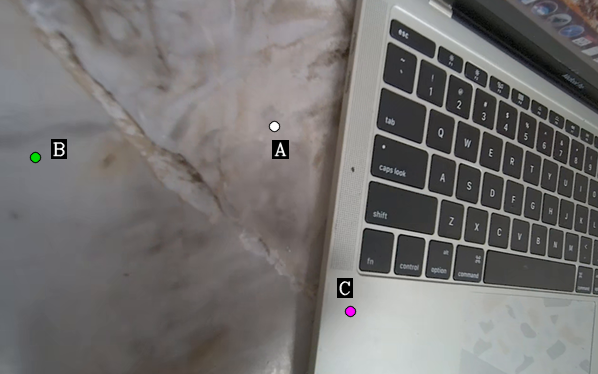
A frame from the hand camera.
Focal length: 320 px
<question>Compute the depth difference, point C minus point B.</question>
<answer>Close to 33 mm.</answer>
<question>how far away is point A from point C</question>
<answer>It comes to 73 mm.</answer>
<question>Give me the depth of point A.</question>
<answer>Maybe 121 mm.</answer>
